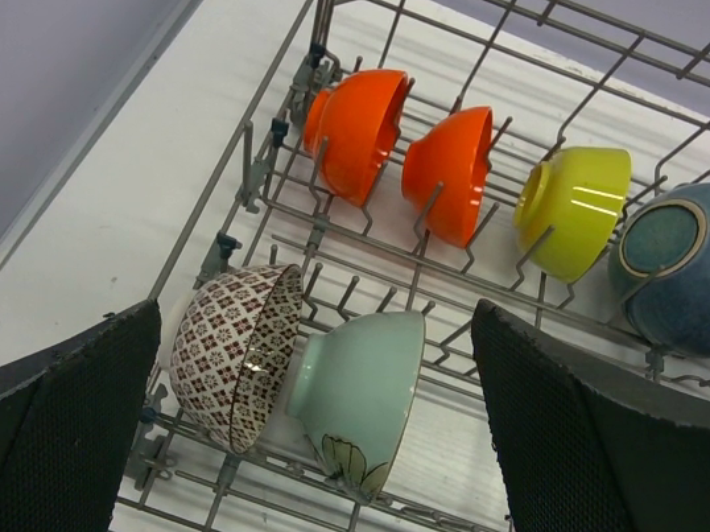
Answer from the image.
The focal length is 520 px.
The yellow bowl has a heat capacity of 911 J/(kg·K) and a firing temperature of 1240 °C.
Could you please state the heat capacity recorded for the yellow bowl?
The recorded heat capacity of the yellow bowl is 911 J/(kg·K).
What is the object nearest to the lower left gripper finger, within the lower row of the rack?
It is a bowl decorated with a reddish-brown and white geometric pattern.
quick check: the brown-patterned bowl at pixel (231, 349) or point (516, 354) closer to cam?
From the camera's viewpoint, the closer of the brown-patterned bowl at pixel (231, 349) and point (516, 354) is point (516, 354).
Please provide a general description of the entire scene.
Six pieces of rounded tableware rest on their sides in a grey wire dish rack above a white surface. The upper row holds two orange bowls, a yellow one and a dark blue vessel, while the lower row holds a patterned bowl and a pale green one. Two dark gripper fingers extend into the view from the lower left and lower right.
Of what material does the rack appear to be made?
Grey metal wire, possibly coated
